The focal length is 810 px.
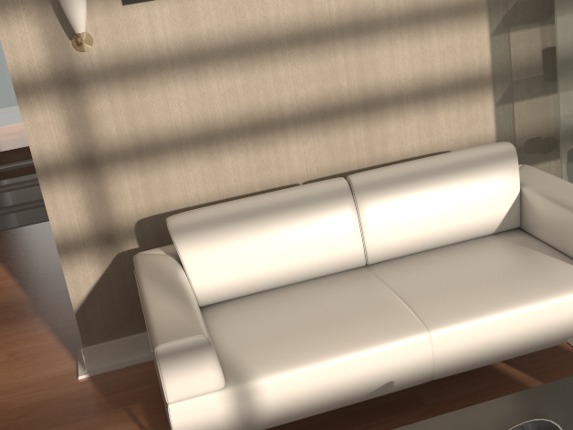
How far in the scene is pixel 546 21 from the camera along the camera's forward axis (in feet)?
12.0

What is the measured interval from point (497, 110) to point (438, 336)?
146cm

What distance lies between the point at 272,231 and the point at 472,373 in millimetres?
944

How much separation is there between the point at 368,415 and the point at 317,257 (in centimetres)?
63

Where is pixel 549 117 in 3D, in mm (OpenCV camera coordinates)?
(1250, -464, 3813)

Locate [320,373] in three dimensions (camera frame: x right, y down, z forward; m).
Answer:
(0.11, 0.51, 2.60)

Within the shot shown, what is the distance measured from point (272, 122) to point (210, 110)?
0.27 m

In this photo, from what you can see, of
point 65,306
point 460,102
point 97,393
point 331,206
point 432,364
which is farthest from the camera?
point 65,306

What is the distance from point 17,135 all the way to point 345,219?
22.7 feet

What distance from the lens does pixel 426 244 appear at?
326 centimetres

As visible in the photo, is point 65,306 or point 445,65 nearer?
point 445,65

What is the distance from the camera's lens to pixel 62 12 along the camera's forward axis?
3154 mm

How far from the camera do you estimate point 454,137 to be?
372 cm

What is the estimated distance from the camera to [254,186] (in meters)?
3.54

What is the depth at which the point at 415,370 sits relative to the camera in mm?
2687

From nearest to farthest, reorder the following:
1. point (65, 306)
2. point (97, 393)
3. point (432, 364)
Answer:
point (432, 364) → point (97, 393) → point (65, 306)

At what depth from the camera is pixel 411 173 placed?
3234 millimetres

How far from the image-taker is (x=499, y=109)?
374 cm

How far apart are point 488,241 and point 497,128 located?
734 mm

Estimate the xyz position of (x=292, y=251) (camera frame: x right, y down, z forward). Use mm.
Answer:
(23, 141, 3132)

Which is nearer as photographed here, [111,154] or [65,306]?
[111,154]

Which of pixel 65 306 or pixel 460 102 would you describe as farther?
pixel 65 306

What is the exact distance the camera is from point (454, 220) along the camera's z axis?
129 inches
